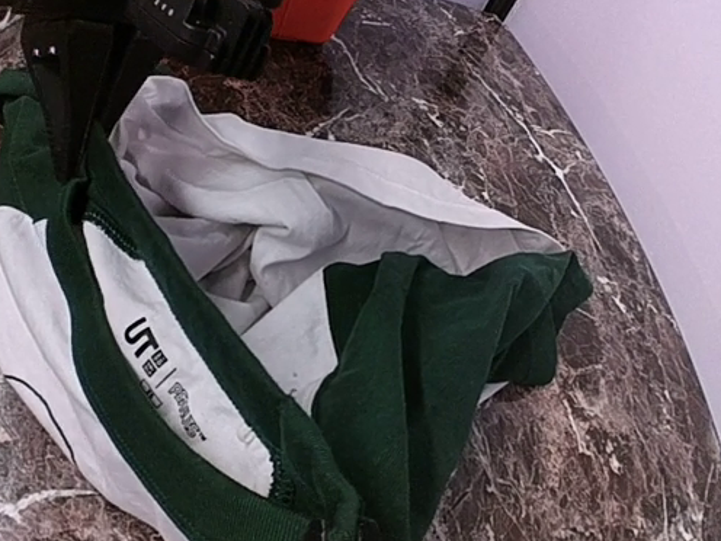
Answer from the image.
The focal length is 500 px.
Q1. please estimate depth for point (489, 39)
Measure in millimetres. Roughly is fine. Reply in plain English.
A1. Approximately 636 millimeters.

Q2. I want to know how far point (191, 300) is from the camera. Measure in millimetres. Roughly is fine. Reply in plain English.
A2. Estimated at 168 millimeters.

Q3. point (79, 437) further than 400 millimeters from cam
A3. nope

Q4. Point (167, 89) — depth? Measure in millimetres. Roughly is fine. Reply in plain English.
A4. The camera is 256 millimeters from point (167, 89).

